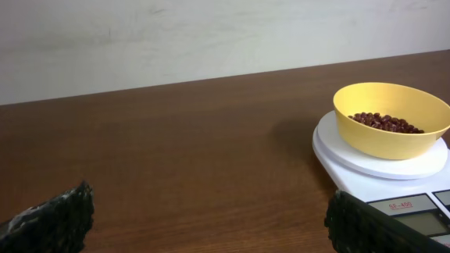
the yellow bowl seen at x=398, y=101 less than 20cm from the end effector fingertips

no

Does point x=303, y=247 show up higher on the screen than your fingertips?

no

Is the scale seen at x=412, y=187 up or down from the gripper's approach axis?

down

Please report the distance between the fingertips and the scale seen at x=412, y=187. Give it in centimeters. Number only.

27.6

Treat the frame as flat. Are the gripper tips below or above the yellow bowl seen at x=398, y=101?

below

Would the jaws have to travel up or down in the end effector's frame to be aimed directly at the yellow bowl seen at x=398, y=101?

down

